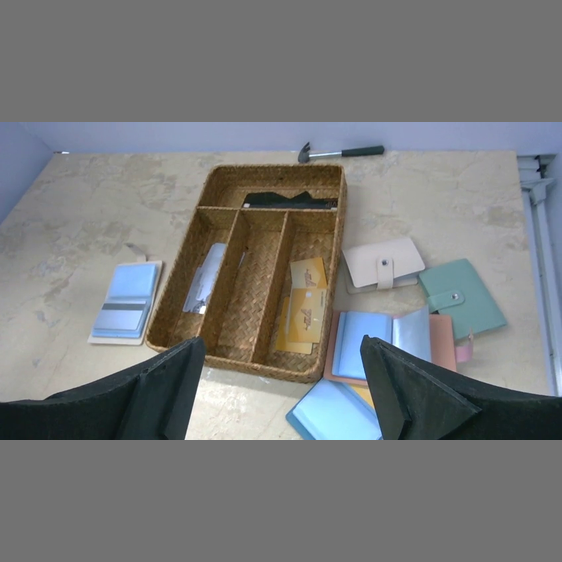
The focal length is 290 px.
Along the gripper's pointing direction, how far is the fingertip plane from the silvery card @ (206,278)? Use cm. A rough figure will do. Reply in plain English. 30cm along the approach axis.
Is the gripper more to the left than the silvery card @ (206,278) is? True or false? false
